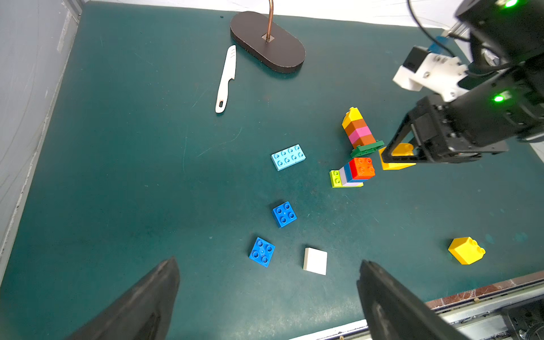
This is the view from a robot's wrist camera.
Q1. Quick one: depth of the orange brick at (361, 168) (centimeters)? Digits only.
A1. 32.7

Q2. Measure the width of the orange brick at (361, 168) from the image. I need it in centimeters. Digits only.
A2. 3.8

